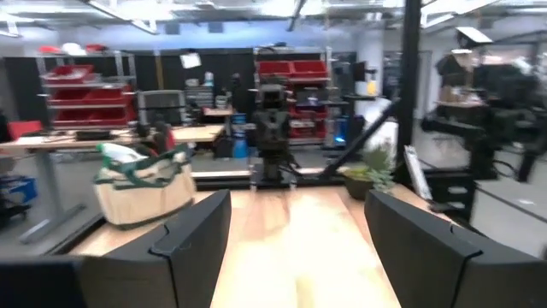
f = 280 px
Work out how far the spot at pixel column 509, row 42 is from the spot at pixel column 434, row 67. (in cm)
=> 116.2 cm
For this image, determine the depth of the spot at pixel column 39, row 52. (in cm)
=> 458.9 cm
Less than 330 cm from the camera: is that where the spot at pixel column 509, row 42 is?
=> Nope
